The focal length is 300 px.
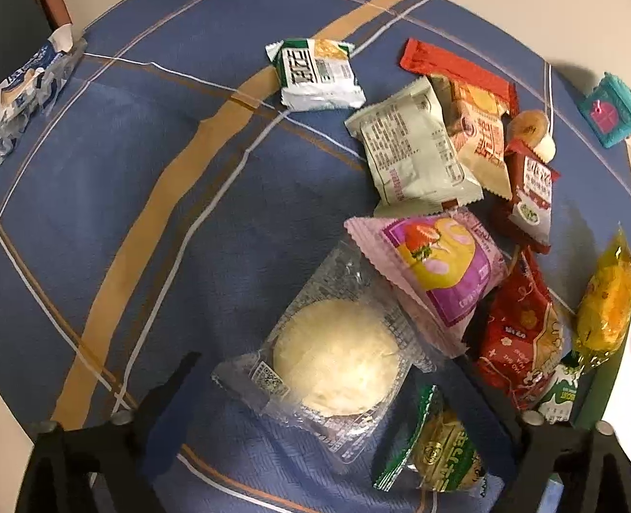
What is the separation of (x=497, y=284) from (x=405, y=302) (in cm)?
7.2

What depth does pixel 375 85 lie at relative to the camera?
20.3 centimetres

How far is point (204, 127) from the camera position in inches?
7.19

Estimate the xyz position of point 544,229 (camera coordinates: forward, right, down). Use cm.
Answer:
(15.4, 15.3, -2.1)

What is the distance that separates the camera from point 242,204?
0.551ft

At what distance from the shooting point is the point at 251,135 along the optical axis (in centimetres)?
18.2

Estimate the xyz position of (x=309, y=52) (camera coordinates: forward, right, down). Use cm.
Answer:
(17.8, -0.6, -14.9)

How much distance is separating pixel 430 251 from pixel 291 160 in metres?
0.11

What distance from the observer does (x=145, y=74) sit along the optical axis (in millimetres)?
200

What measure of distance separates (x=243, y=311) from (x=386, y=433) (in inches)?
4.04

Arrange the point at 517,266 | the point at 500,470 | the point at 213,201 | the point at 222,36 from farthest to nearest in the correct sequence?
the point at 222,36 → the point at 213,201 → the point at 517,266 → the point at 500,470

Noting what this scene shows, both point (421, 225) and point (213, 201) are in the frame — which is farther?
point (213, 201)

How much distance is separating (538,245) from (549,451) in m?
0.16

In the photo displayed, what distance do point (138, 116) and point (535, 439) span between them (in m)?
0.29

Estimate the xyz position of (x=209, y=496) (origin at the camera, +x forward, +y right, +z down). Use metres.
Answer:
(0.120, -0.063, 0.136)

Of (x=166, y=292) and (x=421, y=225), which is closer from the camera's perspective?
(x=421, y=225)

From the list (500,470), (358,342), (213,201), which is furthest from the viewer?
(213,201)

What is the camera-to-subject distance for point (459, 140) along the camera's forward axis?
15.6cm

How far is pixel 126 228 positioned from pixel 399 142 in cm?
17.4

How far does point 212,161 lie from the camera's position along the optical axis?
17.5 cm

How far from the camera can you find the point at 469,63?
0.701ft

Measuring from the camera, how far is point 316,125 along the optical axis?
0.19 m
